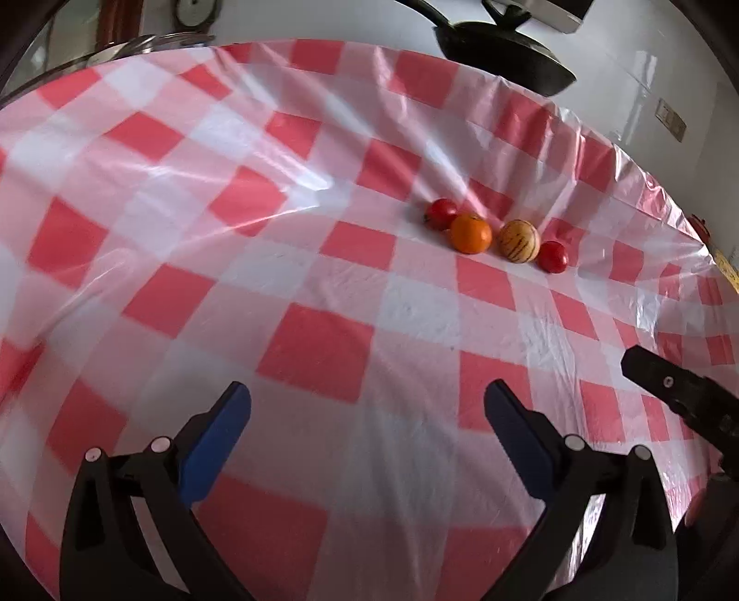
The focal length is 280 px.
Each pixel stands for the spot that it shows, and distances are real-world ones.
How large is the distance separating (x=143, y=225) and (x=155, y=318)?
0.070 m

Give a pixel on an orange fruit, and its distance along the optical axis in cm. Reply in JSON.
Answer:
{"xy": [471, 233], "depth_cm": 24.0}

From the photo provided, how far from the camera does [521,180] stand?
246 millimetres

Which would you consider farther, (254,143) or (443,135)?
(443,135)

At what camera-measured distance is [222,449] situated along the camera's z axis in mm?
77

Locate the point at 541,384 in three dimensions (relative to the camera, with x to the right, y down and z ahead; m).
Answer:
(0.122, 0.057, 0.168)

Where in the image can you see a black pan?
(503, 46)

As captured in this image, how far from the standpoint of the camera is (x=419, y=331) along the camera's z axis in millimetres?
182

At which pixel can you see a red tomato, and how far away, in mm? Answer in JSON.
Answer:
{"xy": [440, 212], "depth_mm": 263}

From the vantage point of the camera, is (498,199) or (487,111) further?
(498,199)

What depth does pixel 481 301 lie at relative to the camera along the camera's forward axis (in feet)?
0.709

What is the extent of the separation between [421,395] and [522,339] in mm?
103

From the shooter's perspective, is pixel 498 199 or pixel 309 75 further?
pixel 498 199

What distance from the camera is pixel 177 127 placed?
156mm

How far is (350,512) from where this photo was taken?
101 mm

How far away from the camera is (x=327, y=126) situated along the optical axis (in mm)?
250

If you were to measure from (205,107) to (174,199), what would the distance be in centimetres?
9.8

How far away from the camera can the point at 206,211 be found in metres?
0.188

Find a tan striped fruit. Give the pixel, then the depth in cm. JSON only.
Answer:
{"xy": [519, 242], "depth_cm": 24.9}

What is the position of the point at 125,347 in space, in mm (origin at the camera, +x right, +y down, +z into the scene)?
(-149, 27, 126)

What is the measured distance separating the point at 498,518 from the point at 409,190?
0.288 m

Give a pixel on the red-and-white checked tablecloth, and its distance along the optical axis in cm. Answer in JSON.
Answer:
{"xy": [323, 351], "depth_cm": 15.8}
